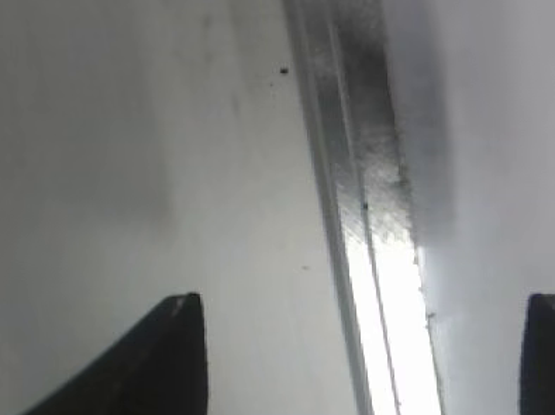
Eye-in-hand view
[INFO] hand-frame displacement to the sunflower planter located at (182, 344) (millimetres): not in this picture
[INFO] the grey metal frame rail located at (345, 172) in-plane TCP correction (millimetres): 1 left / 11 up
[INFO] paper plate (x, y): no paper plate in view
